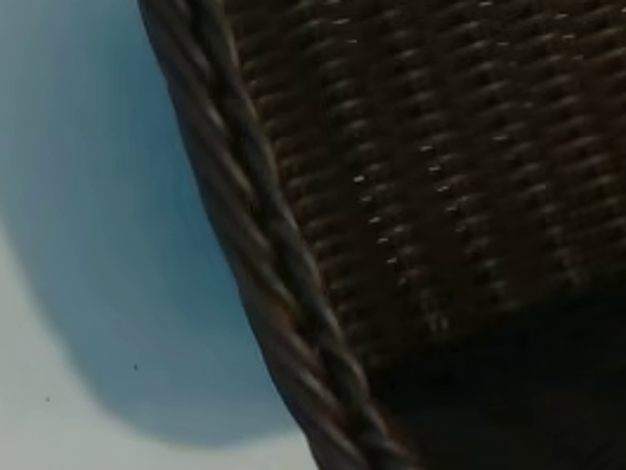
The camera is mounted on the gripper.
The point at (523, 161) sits 15.2 inches from the camera.
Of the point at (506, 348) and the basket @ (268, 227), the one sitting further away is the point at (506, 348).
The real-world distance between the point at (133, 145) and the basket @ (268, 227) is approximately 4.6 inches.
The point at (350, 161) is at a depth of 14.6 inches.
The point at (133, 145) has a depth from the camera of 14.2 inches.
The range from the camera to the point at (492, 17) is 15.4 inches.
